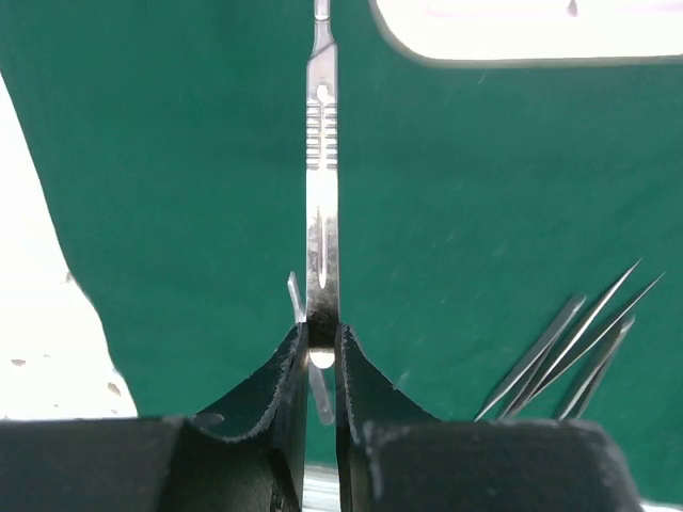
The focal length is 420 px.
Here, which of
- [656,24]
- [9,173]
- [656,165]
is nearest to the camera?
[656,24]

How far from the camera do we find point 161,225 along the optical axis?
254 mm

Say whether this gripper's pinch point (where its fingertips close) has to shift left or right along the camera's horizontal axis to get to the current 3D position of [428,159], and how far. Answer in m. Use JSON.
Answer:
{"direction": "right", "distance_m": 0.049}

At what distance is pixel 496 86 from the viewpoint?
193 mm

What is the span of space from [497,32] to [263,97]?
113mm

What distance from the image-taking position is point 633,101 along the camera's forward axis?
0.189 m

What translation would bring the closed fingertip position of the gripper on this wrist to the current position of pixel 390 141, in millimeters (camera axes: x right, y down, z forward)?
(29, -85, 63)

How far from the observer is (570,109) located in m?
0.194

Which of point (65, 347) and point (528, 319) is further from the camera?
point (65, 347)

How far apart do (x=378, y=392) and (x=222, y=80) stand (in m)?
0.181

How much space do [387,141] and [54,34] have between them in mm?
174

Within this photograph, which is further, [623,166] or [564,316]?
[564,316]

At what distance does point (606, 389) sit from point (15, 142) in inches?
15.75

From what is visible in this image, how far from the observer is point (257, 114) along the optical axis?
0.213 m

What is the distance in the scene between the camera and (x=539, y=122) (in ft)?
0.651

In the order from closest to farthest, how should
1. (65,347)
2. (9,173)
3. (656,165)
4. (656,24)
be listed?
(656,24)
(656,165)
(9,173)
(65,347)

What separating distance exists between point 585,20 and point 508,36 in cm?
3.1

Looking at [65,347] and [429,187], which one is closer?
[429,187]

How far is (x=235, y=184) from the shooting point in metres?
0.234

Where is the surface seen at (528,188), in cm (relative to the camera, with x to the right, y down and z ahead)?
(9.4, -3.7, 21.6)

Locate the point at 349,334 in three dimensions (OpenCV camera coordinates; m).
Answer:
(0.000, 0.023, 0.130)

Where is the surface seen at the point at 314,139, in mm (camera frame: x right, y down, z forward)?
(-10, -36, 123)

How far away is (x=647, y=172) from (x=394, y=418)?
206 mm

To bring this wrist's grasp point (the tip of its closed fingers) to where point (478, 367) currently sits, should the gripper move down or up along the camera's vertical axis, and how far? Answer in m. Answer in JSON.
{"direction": "down", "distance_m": 0.049}

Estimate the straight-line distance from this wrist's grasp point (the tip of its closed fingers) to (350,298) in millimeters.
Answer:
117

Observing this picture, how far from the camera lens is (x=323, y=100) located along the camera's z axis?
0.122 meters

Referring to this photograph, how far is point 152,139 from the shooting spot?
0.226m
